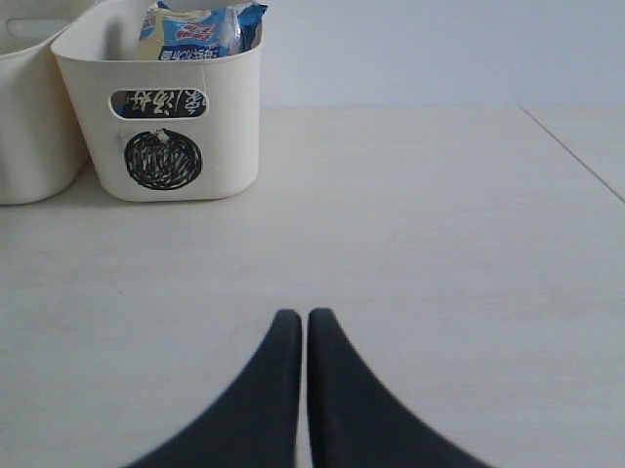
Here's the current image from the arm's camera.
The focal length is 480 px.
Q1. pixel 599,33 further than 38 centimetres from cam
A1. yes

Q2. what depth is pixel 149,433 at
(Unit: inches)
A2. 10.9 inches

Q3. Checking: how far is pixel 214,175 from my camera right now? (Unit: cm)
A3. 45.2 centimetres

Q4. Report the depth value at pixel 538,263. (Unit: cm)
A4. 40.2 centimetres

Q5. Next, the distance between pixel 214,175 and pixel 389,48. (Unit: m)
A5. 0.313 metres

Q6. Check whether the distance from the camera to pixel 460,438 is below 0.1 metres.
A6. no

